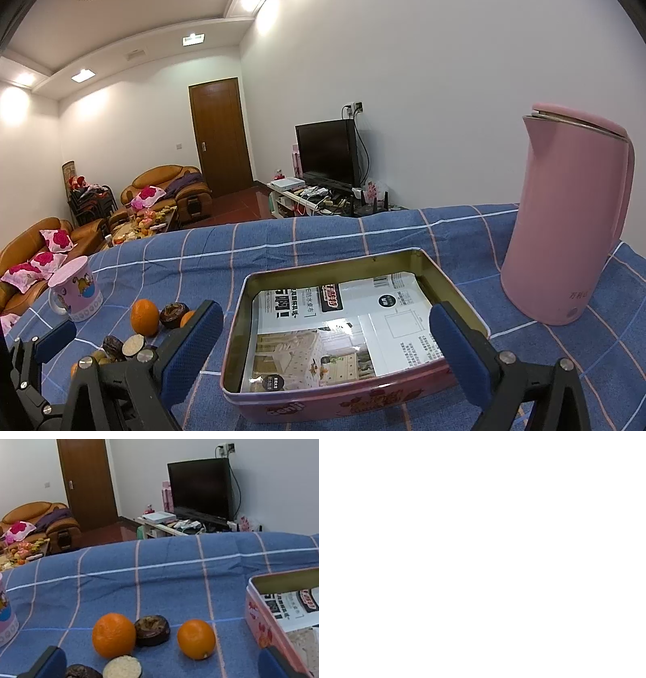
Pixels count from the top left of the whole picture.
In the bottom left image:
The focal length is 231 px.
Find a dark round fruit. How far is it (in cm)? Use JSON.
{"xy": [153, 630], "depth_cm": 23.6}
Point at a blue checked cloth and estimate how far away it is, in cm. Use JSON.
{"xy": [205, 570], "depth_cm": 30.0}
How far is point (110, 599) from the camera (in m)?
0.312
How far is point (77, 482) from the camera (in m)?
3.801
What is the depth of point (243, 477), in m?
1.427
